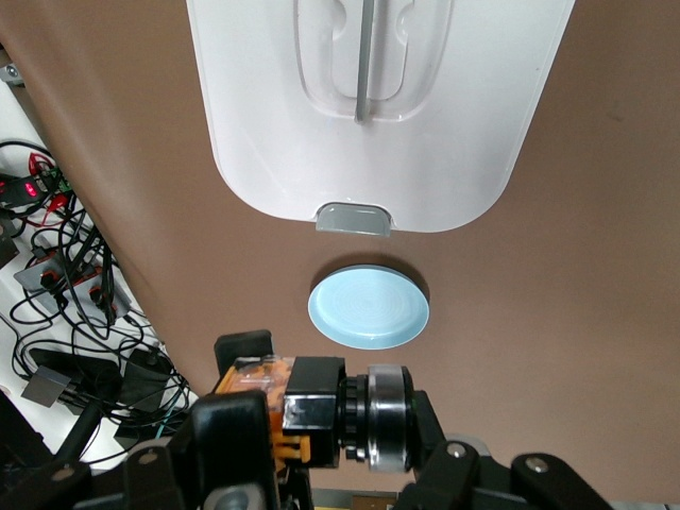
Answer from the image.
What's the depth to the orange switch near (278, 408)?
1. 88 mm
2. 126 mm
2

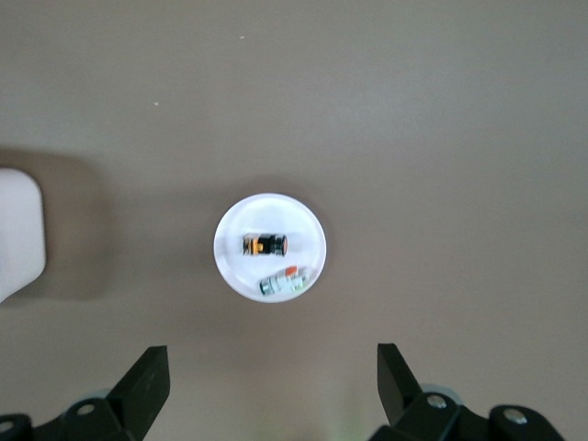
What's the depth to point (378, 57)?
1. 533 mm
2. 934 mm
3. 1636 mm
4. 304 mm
1

